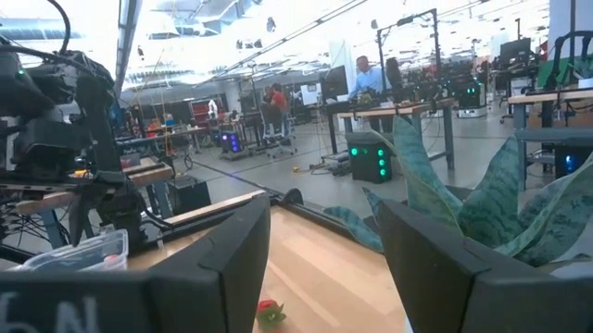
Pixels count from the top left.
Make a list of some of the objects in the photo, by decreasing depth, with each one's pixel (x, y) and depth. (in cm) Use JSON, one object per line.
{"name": "office chair", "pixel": [277, 131], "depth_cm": 538.4}
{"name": "black computer tower", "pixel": [230, 140], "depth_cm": 535.1}
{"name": "black computer monitor", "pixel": [334, 83], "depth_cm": 451.9}
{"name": "black computer monitor", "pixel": [519, 51], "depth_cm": 395.8}
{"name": "black computer tower", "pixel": [370, 158], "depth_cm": 369.3}
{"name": "wooden workbench", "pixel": [409, 110], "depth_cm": 339.2}
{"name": "black computer tower", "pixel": [186, 193], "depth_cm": 260.9}
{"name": "wooden workbench", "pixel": [520, 103], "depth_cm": 259.9}
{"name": "black computer tower", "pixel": [568, 159], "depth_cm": 217.8}
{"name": "wooden workbench", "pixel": [325, 281], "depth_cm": 46.2}
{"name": "green leafy plant", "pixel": [270, 315], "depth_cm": 37.9}
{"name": "green leafy plant", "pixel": [552, 221], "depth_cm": 20.0}

